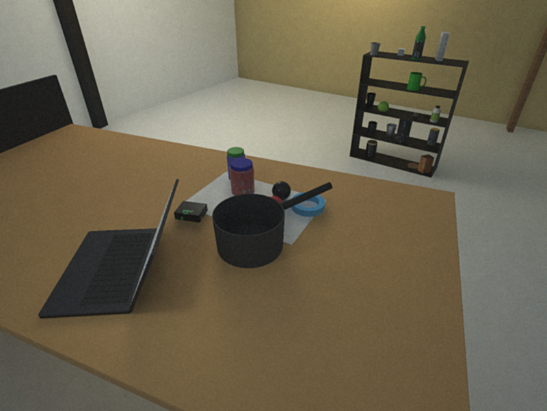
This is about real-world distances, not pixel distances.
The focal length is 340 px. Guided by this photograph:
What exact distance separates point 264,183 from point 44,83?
1230 mm

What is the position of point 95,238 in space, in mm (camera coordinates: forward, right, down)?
(1015, -530, 99)

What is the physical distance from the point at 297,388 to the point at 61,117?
1.77 metres

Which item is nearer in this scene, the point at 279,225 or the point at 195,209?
the point at 279,225

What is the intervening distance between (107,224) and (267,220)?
0.51 m

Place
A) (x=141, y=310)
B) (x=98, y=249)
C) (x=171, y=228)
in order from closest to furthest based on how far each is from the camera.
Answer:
(x=141, y=310) → (x=98, y=249) → (x=171, y=228)

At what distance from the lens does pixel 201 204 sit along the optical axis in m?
1.13

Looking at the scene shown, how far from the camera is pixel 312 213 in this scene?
1112mm

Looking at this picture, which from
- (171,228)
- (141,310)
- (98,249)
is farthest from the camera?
(171,228)

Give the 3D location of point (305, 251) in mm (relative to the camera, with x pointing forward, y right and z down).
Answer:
(983, 92, 133)

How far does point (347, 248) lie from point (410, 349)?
0.33 meters

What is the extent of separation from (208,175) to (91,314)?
69.3 centimetres

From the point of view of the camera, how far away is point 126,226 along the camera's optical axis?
1.08 meters

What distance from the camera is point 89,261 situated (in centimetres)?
93.6

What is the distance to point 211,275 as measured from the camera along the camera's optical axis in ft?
2.97

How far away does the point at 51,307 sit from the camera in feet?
2.65

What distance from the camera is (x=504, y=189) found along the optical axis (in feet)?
8.13

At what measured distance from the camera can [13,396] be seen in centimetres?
128.0

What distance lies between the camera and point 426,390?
65.7 centimetres

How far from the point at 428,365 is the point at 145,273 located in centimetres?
62.0

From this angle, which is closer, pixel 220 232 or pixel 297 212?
pixel 220 232

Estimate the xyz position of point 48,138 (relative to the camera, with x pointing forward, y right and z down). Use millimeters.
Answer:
(1656, -1094, -324)

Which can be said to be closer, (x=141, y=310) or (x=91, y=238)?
(x=141, y=310)
